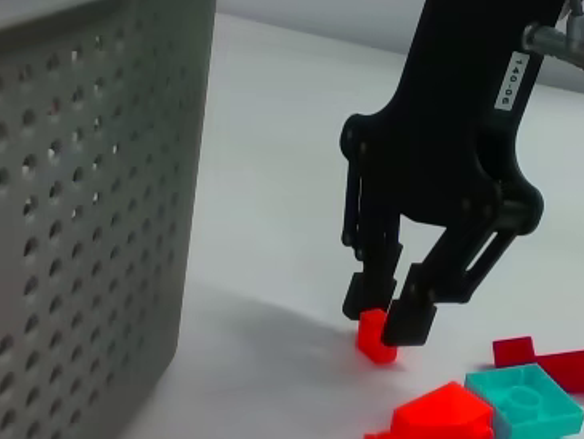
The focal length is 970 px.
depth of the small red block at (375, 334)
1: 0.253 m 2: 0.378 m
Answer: 2: 0.378 m
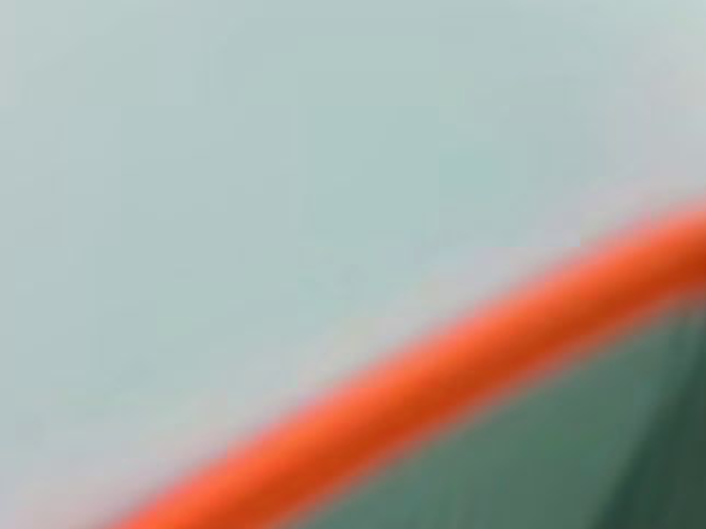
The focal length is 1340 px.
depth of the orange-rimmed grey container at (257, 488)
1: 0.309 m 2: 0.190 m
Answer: 1: 0.309 m
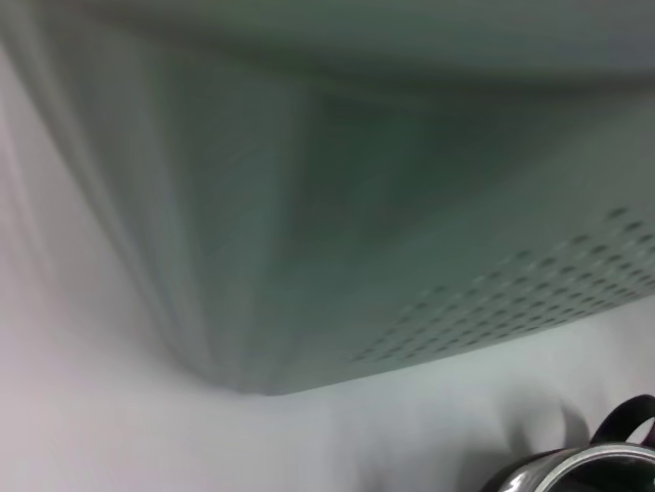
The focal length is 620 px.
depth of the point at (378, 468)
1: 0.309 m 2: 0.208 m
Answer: 2: 0.208 m
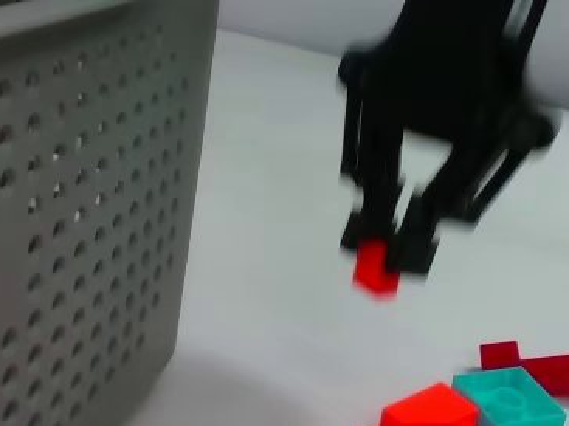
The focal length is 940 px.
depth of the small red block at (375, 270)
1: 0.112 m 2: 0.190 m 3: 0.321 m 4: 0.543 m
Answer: 3: 0.321 m
